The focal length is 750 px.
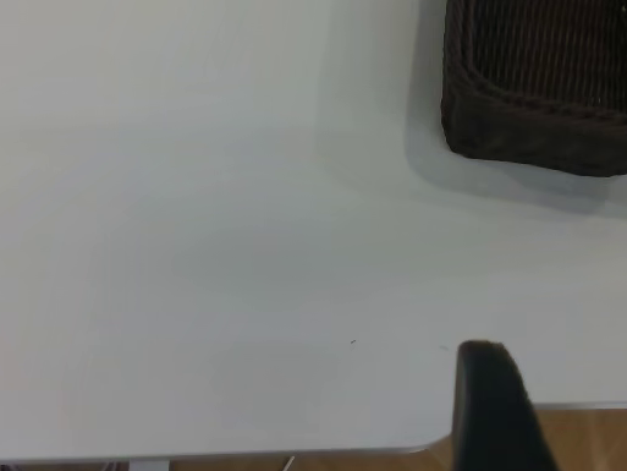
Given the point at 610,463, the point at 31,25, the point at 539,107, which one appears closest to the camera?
the point at 539,107

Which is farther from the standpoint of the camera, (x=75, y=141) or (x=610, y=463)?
(x=610, y=463)

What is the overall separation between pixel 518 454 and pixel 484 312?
415 millimetres

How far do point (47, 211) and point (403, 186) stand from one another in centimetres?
24.3

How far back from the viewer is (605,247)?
0.520 metres

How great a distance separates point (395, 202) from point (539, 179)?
109 mm

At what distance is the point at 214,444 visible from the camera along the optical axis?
0.451 metres

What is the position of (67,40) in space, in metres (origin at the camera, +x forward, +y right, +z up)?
(0.565, -0.182, 0.145)

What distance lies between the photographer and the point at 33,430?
45.0cm

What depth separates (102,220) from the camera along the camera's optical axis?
0.507 m

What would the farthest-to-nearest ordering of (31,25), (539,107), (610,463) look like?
1. (610,463)
2. (31,25)
3. (539,107)

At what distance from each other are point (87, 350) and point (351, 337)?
164 mm

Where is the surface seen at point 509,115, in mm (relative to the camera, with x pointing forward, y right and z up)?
(444, 117, 72)

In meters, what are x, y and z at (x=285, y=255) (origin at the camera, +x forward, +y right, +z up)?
(0.504, -0.019, -0.013)

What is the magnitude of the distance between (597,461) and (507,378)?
128.3 cm

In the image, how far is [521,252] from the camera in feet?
1.689

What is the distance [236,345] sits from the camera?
476 mm

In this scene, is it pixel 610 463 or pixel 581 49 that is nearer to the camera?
pixel 581 49

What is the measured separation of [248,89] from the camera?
0.557m

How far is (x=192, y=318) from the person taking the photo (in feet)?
1.582

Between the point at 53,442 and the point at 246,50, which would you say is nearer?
the point at 53,442

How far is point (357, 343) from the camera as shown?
0.481 m
